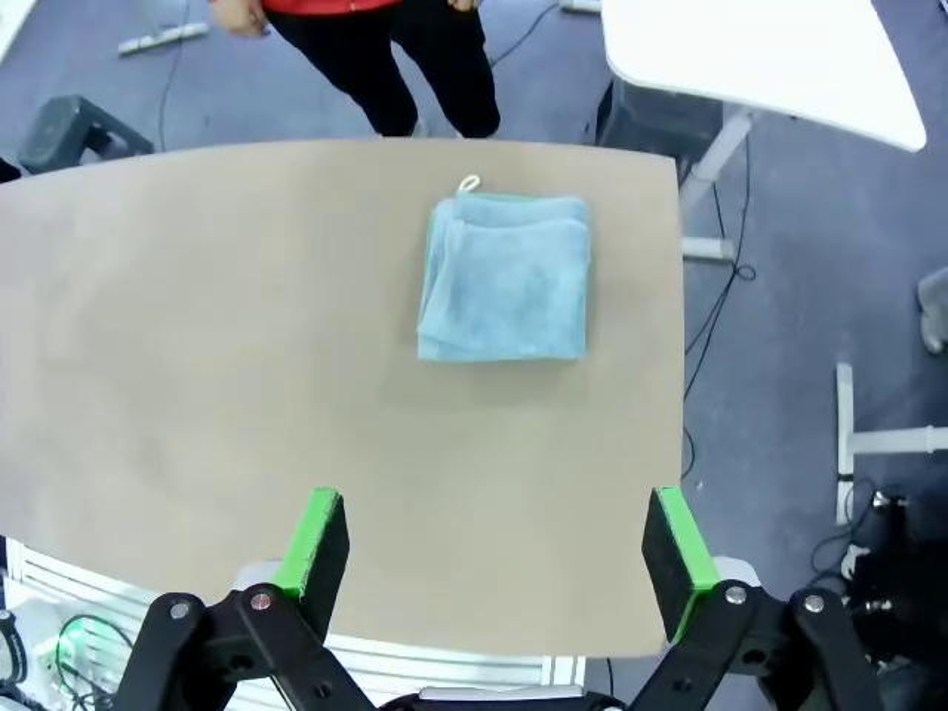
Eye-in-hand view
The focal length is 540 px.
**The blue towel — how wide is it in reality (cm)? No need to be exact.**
17

